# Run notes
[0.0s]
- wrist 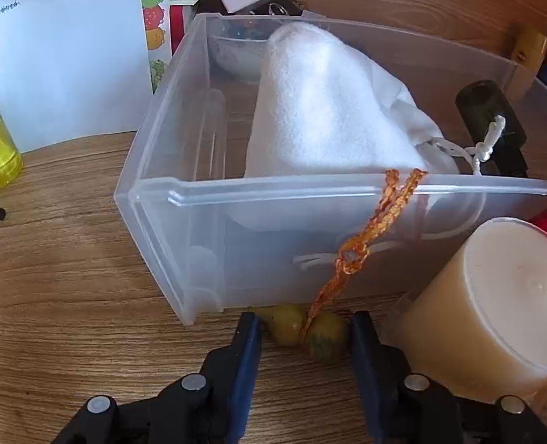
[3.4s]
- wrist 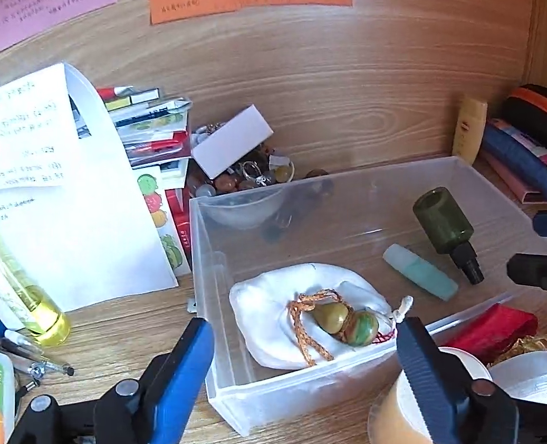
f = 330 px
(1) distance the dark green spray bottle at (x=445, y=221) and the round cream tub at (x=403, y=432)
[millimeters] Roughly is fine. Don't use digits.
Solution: one hundred ninety-six millimetres
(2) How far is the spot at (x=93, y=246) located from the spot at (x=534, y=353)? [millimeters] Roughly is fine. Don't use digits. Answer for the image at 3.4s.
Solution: three hundred twenty-three millimetres
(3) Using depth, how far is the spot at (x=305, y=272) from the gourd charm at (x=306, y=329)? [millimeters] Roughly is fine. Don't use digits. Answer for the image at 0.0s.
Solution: twenty-one millimetres
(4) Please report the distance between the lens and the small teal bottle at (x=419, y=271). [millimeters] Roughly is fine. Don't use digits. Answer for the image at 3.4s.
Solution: two hundred fifty-one millimetres
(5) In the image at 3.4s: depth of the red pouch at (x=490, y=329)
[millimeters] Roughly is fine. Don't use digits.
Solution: one hundred forty millimetres
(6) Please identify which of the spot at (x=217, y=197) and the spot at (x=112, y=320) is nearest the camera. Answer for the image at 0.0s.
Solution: the spot at (x=217, y=197)
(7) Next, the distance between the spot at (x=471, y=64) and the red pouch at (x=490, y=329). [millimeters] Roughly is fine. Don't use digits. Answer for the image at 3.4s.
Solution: three hundred ninety millimetres
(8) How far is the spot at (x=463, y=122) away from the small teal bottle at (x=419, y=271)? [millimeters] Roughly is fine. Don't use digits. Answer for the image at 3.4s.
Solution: two hundred fifty-four millimetres
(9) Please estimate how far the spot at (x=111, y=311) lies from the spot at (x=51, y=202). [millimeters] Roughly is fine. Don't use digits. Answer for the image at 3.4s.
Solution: one hundred sixteen millimetres
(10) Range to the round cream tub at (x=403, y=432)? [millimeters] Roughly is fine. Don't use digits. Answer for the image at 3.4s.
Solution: one hundred twenty-one millimetres
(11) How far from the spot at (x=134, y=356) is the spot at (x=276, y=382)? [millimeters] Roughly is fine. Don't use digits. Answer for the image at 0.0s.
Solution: sixty millimetres
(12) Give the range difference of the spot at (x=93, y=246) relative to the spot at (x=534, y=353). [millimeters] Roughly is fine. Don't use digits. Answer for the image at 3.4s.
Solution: one hundred nine millimetres
